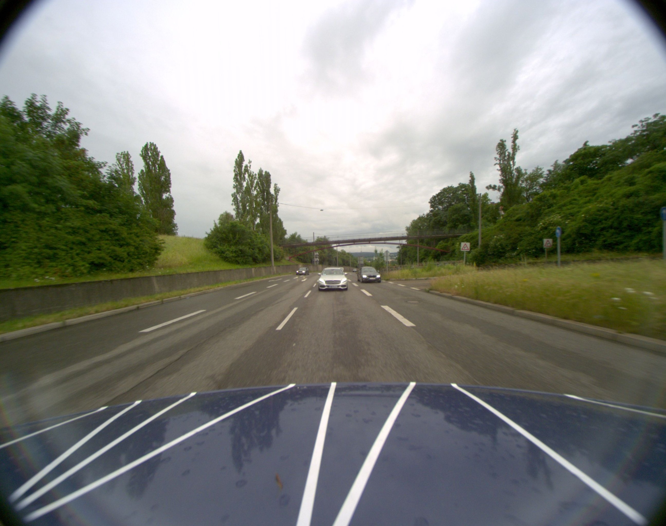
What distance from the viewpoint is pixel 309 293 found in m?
14.1

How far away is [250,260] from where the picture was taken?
94.8ft

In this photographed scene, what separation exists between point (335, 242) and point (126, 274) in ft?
137

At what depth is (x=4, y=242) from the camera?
8.81 meters

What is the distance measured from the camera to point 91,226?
11605 mm

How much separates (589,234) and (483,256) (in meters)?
13.3

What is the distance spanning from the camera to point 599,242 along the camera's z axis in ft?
68.0

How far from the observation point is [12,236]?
903 cm

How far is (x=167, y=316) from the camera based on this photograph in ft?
27.9

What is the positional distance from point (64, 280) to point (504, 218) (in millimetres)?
51840

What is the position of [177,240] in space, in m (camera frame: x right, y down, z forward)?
(-19.31, -3.14, 28.82)

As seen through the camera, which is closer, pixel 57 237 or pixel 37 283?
pixel 37 283

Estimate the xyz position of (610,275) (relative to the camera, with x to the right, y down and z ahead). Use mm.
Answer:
(8857, 311, 7509)

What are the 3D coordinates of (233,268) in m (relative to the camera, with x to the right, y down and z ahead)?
(-9.97, 0.31, 23.21)

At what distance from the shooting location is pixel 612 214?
20.3 metres

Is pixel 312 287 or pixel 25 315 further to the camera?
pixel 312 287

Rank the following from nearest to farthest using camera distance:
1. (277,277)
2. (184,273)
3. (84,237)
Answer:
(84,237), (184,273), (277,277)

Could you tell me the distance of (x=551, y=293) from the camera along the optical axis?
6.56 m

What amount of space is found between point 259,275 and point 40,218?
64.8ft

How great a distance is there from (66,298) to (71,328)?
2133 mm

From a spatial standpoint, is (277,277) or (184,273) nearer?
(184,273)

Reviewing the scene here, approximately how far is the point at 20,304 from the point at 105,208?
9.07 meters

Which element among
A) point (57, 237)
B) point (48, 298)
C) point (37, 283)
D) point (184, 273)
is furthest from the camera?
point (184, 273)
